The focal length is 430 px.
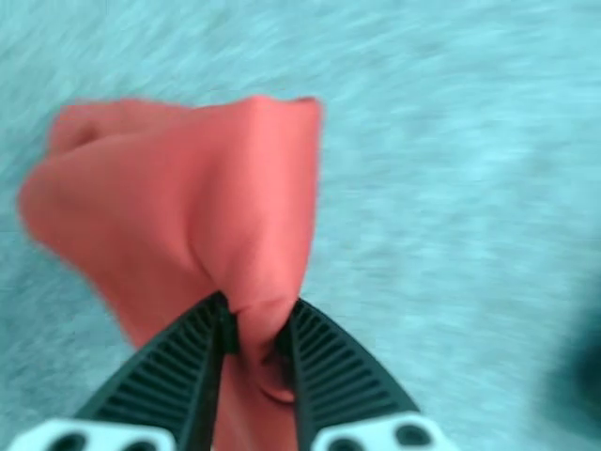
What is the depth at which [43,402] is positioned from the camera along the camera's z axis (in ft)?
0.836

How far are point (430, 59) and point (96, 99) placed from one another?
0.177m

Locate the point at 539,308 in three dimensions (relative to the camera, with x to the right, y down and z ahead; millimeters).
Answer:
(125, 45, 218)

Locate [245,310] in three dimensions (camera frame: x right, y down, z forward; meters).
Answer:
(-0.014, 0.025, 0.119)

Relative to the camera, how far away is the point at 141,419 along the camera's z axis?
0.264 ft

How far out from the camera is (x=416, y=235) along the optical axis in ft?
0.724

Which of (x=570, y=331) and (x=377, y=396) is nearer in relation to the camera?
(x=377, y=396)

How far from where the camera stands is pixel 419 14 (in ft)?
0.691

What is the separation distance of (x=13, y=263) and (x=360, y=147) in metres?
0.209

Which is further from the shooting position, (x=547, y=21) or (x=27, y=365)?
(x=27, y=365)

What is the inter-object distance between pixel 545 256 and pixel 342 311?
4.15 inches

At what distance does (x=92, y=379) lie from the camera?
0.250m

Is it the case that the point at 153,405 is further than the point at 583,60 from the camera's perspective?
No

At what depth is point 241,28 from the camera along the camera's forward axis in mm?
221

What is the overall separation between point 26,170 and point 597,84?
0.302 meters

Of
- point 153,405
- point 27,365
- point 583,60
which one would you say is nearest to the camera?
point 153,405

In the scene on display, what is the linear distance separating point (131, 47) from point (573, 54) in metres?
0.222

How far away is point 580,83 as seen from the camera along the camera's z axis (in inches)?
8.06

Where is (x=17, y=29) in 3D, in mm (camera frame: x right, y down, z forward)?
(-153, -105, 235)

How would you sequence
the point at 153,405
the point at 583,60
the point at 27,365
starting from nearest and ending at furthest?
the point at 153,405
the point at 583,60
the point at 27,365

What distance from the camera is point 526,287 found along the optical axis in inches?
8.55

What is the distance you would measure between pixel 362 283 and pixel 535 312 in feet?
0.290

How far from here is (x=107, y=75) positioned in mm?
231
